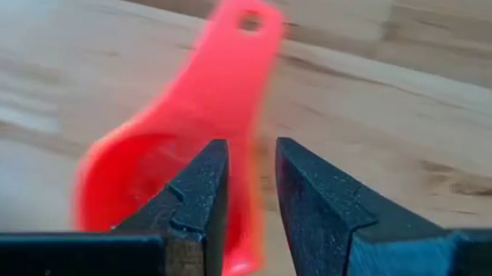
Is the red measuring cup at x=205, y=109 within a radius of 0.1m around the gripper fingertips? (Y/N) Y.
